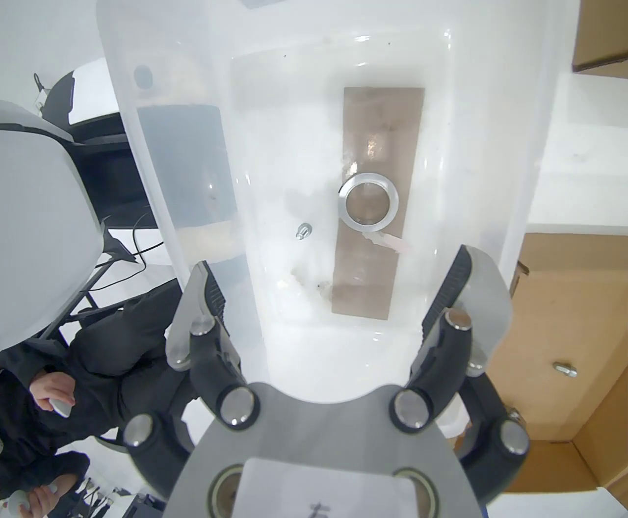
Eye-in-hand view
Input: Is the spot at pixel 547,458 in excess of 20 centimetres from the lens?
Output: Yes
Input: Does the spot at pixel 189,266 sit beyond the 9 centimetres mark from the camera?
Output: Yes
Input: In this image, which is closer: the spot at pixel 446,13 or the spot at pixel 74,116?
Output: The spot at pixel 446,13
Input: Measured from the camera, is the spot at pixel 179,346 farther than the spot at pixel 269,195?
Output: No
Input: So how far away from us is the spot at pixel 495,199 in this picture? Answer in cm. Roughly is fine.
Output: About 19 centimetres
